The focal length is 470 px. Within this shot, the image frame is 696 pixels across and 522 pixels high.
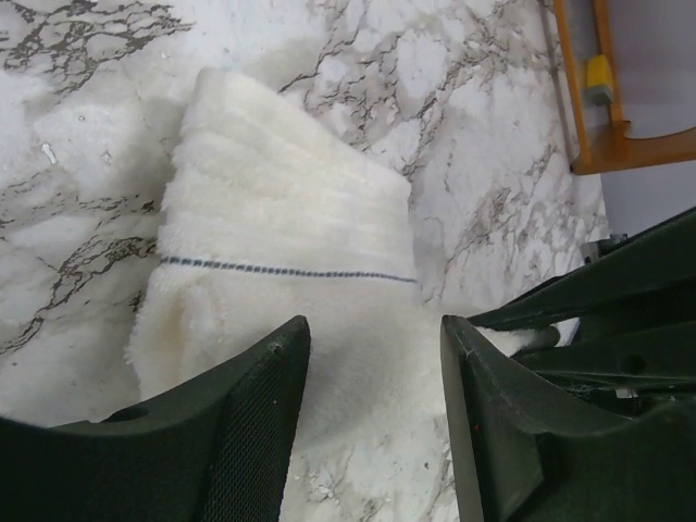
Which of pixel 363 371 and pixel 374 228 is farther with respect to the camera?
pixel 374 228

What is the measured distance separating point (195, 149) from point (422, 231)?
0.174 metres

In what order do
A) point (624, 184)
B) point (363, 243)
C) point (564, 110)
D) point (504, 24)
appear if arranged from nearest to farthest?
point (363, 243) → point (504, 24) → point (564, 110) → point (624, 184)

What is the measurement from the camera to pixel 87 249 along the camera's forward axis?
0.564 ft

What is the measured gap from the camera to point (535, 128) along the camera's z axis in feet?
1.533

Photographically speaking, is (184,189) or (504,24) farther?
(504,24)

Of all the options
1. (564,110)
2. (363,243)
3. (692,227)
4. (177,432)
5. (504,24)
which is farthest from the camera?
(564,110)

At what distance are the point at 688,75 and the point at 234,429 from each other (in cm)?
73.3

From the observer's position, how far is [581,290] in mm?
181

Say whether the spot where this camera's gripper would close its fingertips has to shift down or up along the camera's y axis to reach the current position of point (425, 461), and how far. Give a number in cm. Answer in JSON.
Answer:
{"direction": "down", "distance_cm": 11.6}

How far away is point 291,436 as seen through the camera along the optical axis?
123mm

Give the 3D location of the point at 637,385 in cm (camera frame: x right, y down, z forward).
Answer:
(11.8, 5.1, 18.0)

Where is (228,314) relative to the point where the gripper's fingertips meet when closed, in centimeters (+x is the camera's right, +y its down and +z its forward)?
(-4.9, -0.2, 1.9)

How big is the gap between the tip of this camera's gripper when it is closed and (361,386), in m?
0.033

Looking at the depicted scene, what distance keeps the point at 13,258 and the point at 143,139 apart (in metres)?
0.060

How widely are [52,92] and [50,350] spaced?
0.085 m

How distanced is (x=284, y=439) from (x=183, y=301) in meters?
0.070

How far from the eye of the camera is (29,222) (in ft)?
0.526

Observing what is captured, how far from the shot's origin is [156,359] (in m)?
0.155

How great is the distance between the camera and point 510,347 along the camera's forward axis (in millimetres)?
196

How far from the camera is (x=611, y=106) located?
24.49 inches

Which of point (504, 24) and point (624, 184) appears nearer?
point (504, 24)

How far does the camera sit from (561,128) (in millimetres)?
526

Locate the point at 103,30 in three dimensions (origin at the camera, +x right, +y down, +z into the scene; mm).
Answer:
(-87, -82, 178)

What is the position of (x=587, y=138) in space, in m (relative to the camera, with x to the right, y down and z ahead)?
(0.281, -0.143, 0.526)

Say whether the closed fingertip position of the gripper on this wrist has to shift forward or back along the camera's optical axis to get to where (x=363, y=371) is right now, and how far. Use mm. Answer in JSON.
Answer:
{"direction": "forward", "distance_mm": 22}

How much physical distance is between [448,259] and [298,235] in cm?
15.4
